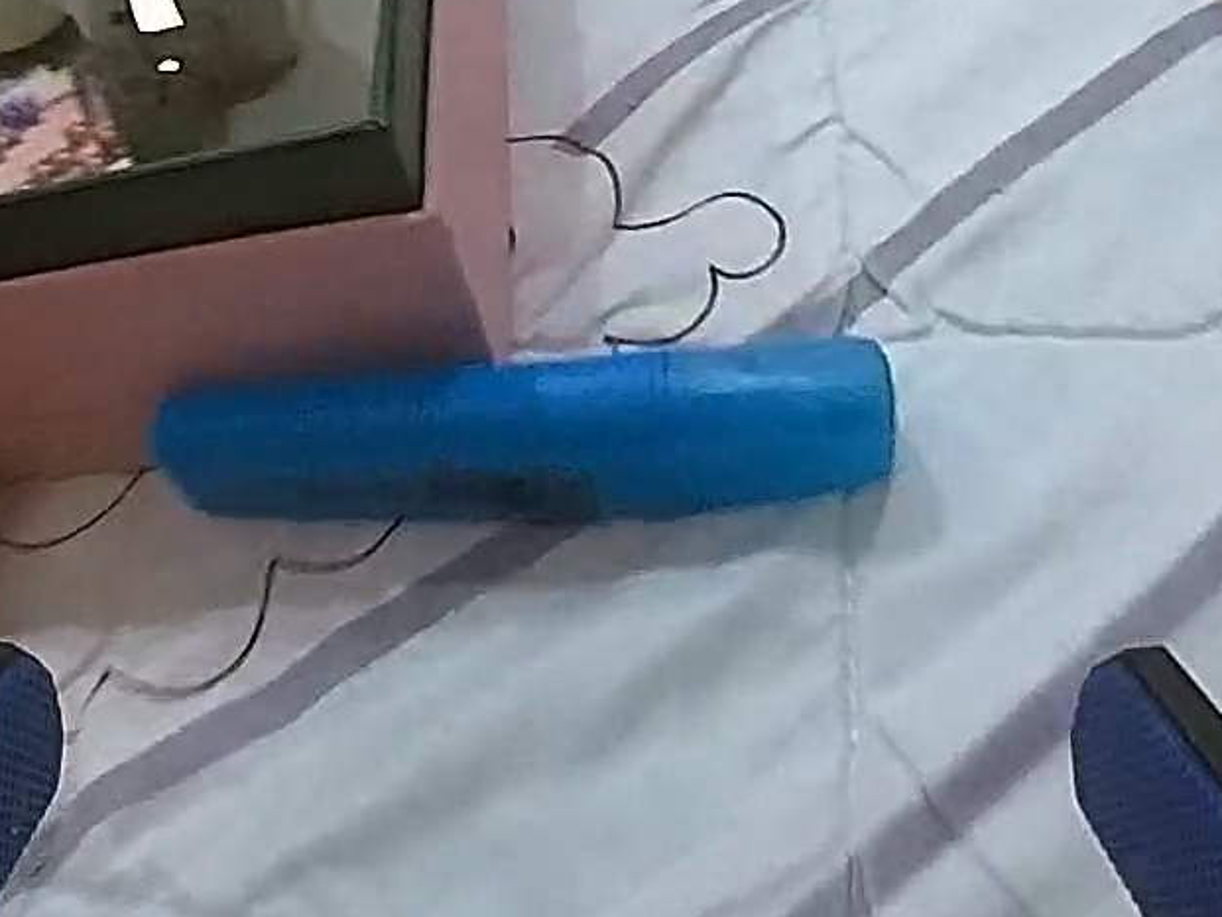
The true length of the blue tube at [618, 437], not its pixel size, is 10 cm.
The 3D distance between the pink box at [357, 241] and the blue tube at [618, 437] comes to 4 cm.
